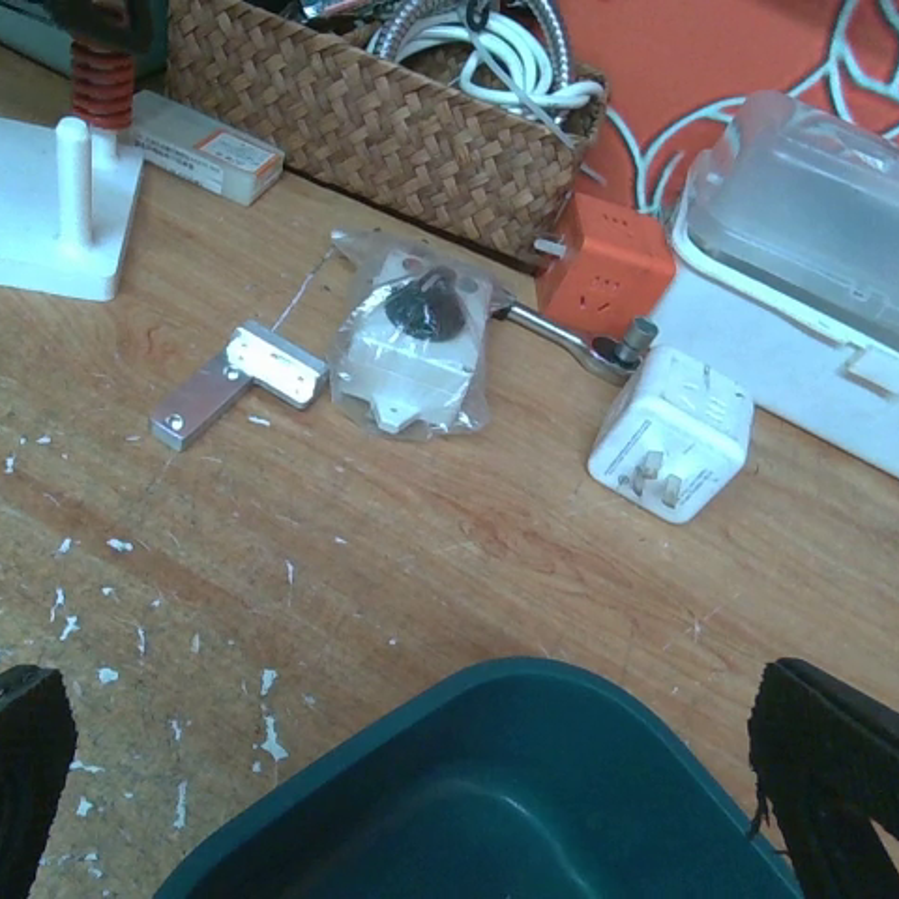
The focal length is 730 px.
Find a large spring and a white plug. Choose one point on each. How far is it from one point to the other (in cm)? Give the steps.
Large spring: pixel (103, 73), depth ≈ 34.6 cm
White plug: pixel (675, 439), depth ≈ 32.7 cm
Offset across the image ≈ 31.9 cm
Depth offset = 34.6 - 32.7 = 1.9 cm
Distance = sqrt(offset across the image^2 + depth offset^2) = sqrt(31.9^2 + 1.9^2) = 32.0 cm
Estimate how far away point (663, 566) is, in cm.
33.9
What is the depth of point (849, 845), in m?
0.08
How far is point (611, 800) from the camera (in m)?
0.22
